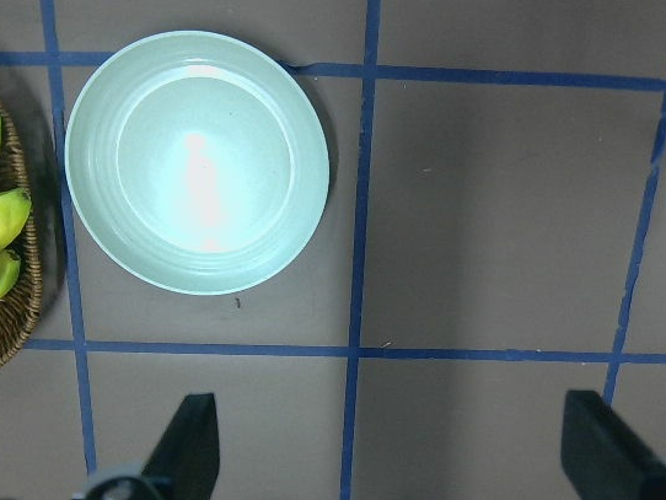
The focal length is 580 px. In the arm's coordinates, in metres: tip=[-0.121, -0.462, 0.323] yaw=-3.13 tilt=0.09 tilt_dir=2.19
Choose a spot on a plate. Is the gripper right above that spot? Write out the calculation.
Plate: pixel (197, 165)
Going straight down, the gripper lands at: (349, 204)
Error right in the picture ~ -0.119 m
Error up in the picture ~ 0.034 m
Picture right, in the arm's axes = (cos(yaw), sin(yaw)) = (cos(-3.13), sin(-3.13)) = (-1.000, -0.012)
Picture up, in the arm's axes = (-sin(yaw), cos(yaw)) = (0.012, -1.000)
Move = error right * picture right + error up * picture up = -0.119 * (-1.000, -0.012) + 0.034 * (0.012, -1.000) = (0.119, -0.033) m
New position = tip + move = (-0.121, -0.462) + (0.119, -0.033) = (-0.002, -0.495) m
Distance to move = sqrt(0.119**2 + (-0.033)**2) = 0.123 m
Lined up (within 0.02 m)? 0.123 >= 0.02, so no
